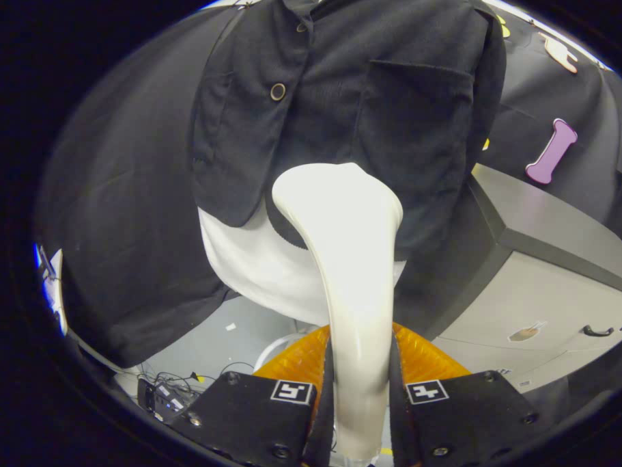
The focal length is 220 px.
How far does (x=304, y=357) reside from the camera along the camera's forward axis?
0.094m

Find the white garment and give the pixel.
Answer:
(250, 261)

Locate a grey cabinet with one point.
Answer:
(557, 283)

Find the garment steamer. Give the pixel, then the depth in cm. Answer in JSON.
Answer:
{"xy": [345, 275], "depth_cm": 11.8}

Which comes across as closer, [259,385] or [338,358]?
[259,385]

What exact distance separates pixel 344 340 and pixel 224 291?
1.323 m

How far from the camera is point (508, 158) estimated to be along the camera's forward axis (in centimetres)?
44.6

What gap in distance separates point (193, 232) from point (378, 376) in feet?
3.503

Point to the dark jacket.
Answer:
[345, 91]

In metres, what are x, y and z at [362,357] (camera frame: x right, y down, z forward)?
(0.022, 0.072, 0.092)

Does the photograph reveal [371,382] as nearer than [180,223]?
Yes

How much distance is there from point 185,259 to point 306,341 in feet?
3.530

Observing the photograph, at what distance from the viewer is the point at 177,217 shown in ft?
2.818

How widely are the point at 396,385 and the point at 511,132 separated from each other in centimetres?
78.1

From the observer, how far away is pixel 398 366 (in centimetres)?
7.8

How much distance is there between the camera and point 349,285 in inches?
4.51

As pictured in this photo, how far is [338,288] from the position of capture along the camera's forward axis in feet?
0.381

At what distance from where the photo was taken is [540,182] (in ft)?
1.386

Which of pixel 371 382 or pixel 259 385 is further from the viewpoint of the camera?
pixel 371 382

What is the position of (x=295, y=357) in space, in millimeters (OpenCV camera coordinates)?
(-12, 70, 93)

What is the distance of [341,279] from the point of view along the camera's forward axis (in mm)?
117
